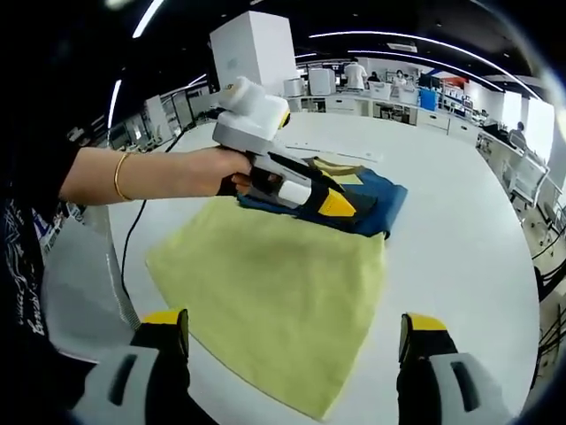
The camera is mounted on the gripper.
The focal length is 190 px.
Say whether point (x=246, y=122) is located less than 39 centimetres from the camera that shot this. yes
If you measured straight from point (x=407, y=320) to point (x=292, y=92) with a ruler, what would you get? 284.4 centimetres
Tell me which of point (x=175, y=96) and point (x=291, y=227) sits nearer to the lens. point (x=291, y=227)
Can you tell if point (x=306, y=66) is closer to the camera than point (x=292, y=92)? no
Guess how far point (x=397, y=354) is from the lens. 13.2 centimetres
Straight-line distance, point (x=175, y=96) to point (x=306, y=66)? 458.2 centimetres
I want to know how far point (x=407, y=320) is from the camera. 8.4 centimetres
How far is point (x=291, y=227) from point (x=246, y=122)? 16.7 centimetres
